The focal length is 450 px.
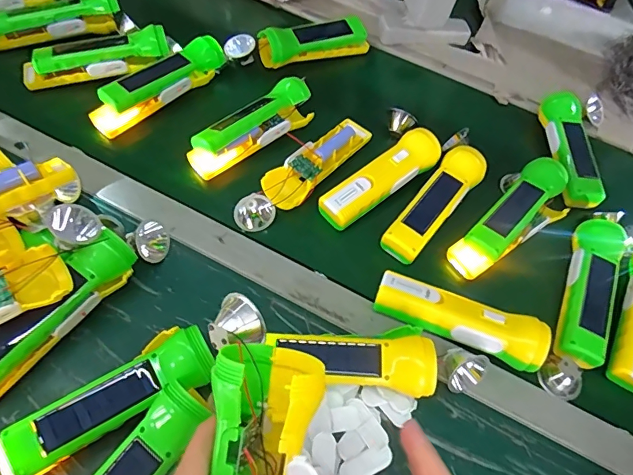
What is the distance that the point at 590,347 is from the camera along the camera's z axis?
1.436 feet

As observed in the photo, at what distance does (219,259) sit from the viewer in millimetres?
476

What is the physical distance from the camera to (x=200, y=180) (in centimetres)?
53.7

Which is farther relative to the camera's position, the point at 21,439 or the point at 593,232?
the point at 593,232

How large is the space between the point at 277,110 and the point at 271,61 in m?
0.099

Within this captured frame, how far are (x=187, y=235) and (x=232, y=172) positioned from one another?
105 mm

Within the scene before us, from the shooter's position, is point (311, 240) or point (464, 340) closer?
point (464, 340)

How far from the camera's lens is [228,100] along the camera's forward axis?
0.646m

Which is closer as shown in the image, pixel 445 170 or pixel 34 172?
pixel 34 172

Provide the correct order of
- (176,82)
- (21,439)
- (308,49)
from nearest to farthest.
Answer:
(21,439) → (176,82) → (308,49)

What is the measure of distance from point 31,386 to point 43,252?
120 mm

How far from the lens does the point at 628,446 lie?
421mm

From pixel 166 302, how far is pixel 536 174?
44.2 centimetres

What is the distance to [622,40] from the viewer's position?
0.741 metres

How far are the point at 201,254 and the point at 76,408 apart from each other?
0.181 metres

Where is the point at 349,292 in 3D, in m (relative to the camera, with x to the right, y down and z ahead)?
(0.035, 0.059, 0.477)

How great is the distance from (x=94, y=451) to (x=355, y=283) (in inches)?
11.82

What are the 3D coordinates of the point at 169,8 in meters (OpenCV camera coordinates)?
(-0.299, -0.465, 0.910)

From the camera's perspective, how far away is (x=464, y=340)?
431 millimetres

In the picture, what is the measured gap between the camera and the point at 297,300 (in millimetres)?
454

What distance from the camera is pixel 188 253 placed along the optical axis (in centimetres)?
47.7

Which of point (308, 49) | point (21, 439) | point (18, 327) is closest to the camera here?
point (21, 439)

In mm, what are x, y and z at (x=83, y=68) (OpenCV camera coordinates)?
(-293, -213, 564)
